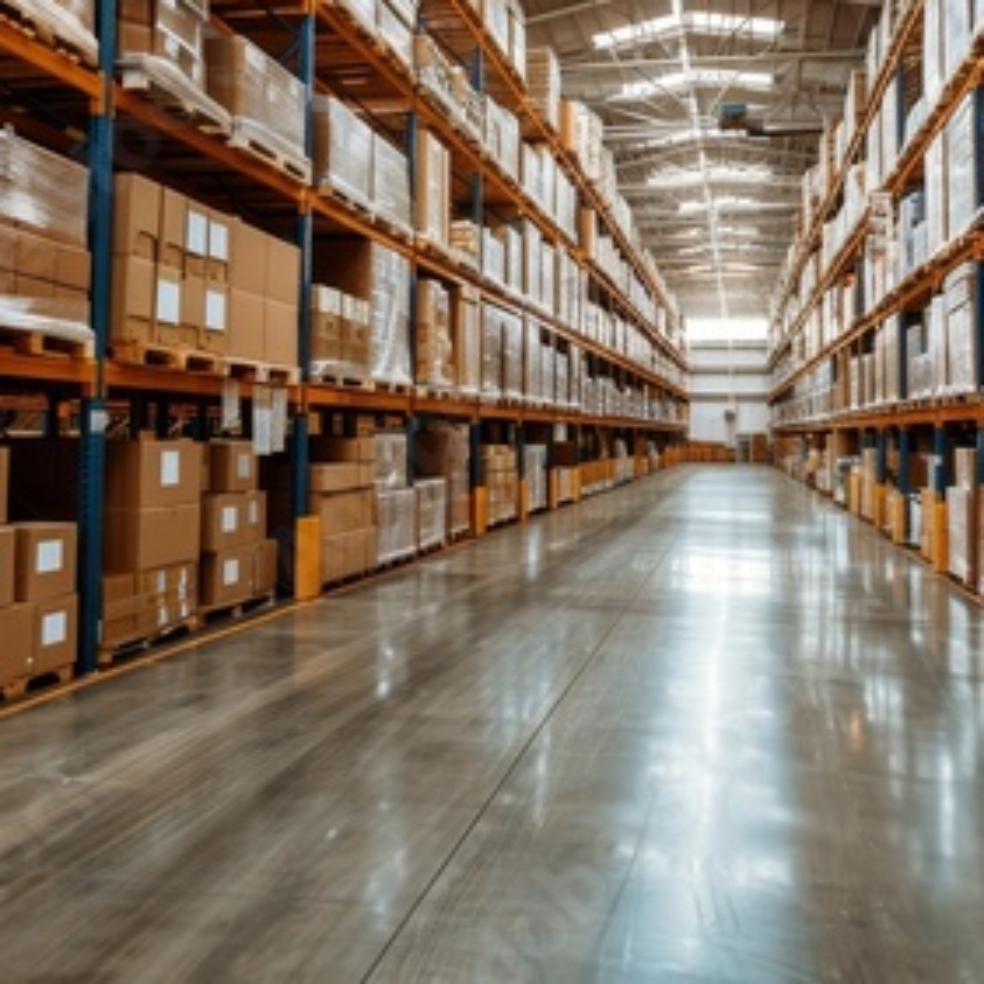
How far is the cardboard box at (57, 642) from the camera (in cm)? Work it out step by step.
Endpoints: (58, 601), (53, 674)
Actual span: about 31.3 cm
Span in pixels = sqrt((58 - 53)^2 + (674 - 601)^2) = 73 px
Focal length: about 990 px
Distance = focal length * actual span / span in pixels = 990 * 31.3 / 73 = 424.5 cm
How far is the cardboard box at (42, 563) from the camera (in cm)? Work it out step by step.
Endpoints: (44, 522), (44, 603)
Actual span: about 34.0 cm
Span in pixels = 603 - 522 = 81 px
Distance = focal length * actual span / span in pixels = 990 * 34.0 / 81 = 415.6 cm
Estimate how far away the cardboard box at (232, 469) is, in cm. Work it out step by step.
Endpoints: (232, 438), (232, 493)
Actual span: about 31.8 cm
Span in pixels = 493 - 438 = 55 px
Distance = focal length * actual span / span in pixels = 990 * 31.8 / 55 = 572.4 cm
